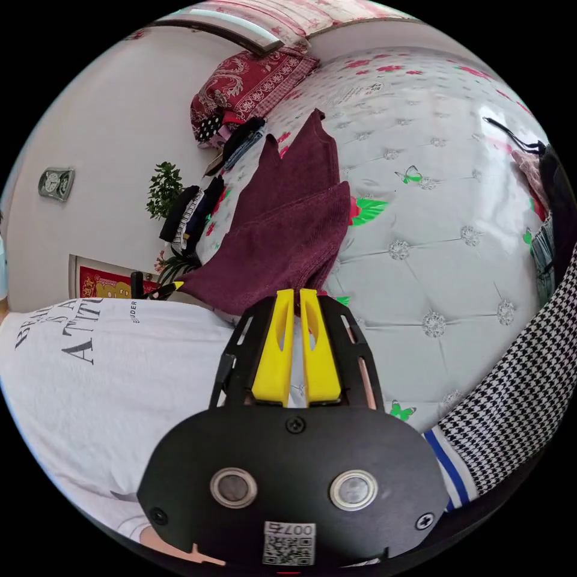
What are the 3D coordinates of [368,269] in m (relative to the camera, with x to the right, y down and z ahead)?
(0.125, -0.038, 0.243)

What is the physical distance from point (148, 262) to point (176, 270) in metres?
0.332

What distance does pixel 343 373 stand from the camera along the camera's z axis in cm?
6.4

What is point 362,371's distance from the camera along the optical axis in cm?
6.4

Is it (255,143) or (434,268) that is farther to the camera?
(255,143)

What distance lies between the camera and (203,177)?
1.238 m

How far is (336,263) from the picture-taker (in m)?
0.283

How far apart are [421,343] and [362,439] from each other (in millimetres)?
207

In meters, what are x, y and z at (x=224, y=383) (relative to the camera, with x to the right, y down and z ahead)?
(-0.027, 0.038, 0.064)

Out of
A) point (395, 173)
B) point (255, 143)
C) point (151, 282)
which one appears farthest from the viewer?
point (151, 282)

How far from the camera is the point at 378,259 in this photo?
0.235 meters

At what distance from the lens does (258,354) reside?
7.4 cm

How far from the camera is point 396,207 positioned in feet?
0.730

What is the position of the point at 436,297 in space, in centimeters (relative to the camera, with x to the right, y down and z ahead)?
(19.6, 0.4, 17.3)

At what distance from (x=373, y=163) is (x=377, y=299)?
0.934 feet

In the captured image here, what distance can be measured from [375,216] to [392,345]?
0.679 ft

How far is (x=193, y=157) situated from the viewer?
110.3cm

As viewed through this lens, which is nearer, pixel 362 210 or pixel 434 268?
pixel 434 268

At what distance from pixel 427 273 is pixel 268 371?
9.42 inches

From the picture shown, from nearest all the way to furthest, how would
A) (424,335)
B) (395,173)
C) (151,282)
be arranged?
(424,335)
(395,173)
(151,282)

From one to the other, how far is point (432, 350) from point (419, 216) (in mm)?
196

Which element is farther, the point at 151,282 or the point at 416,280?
the point at 151,282

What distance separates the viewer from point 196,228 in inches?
32.32
